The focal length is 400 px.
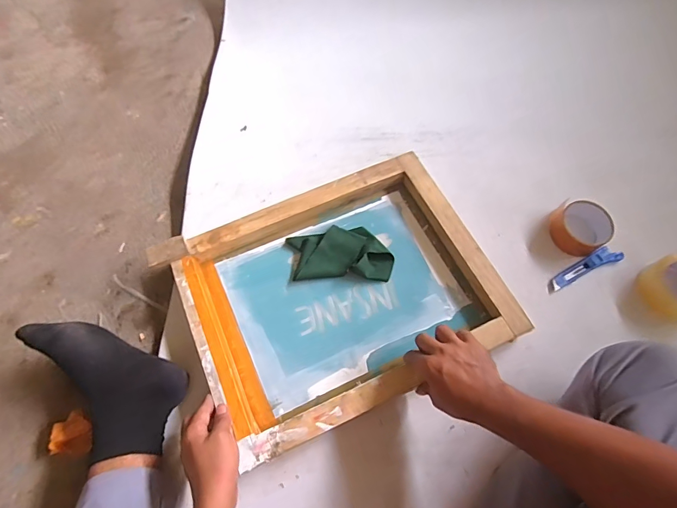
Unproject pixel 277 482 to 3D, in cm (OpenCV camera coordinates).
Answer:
(-8.8, 32.6, 57.6)

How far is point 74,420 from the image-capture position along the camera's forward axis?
59.7 centimetres

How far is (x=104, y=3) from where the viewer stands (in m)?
0.98

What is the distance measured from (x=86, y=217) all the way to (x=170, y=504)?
522 mm

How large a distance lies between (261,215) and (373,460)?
425mm

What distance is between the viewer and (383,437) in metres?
0.60

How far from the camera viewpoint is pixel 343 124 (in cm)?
83.0

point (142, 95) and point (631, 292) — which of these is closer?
point (631, 292)

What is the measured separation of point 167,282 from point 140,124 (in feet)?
1.14

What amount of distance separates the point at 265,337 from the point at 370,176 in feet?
1.10

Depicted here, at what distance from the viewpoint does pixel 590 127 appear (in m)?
1.03

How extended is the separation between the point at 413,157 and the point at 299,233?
25.1cm

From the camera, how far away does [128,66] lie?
903 mm

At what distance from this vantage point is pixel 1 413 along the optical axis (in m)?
0.62

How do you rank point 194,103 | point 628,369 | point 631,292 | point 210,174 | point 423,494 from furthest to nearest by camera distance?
point 194,103, point 210,174, point 631,292, point 423,494, point 628,369

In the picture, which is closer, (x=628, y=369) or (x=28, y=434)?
(x=628, y=369)

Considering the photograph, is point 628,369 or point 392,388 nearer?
point 628,369

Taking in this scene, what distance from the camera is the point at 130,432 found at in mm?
562

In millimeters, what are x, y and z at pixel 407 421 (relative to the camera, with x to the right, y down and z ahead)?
(102, 250, 603)

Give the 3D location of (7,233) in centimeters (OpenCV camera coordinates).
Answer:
(-60.5, -3.8, 73.8)

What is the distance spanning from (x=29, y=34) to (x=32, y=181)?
427 millimetres

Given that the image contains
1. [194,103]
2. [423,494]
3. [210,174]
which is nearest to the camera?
[423,494]

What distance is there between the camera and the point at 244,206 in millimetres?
747
